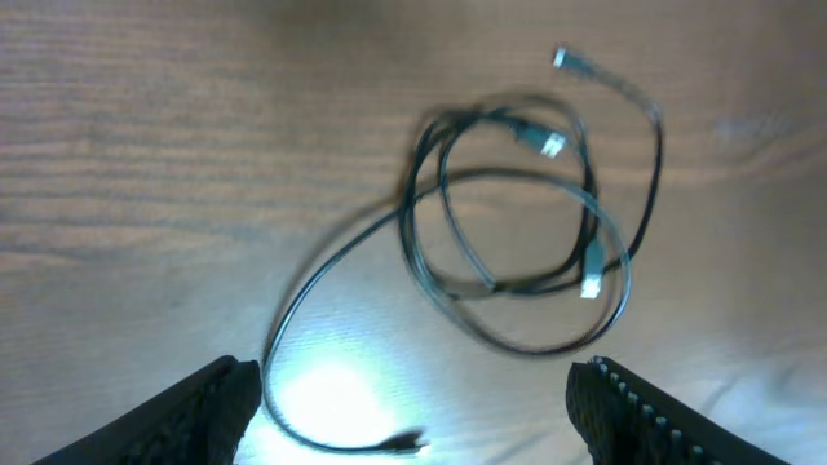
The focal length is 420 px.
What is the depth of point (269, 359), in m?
0.273
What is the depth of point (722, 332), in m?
0.372
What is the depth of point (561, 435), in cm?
33.6
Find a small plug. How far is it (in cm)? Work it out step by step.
Position in the image: (535, 136)
Endpoints: (511, 127), (562, 147)
Apparent size = sqrt((562 - 511)^2 + (147 - 127)^2) = 55 px
Physical size ≈ 4.2 cm
Depth = focal length * physical size / apparent size = 420 * 4.2 / 55 = 32.1 cm
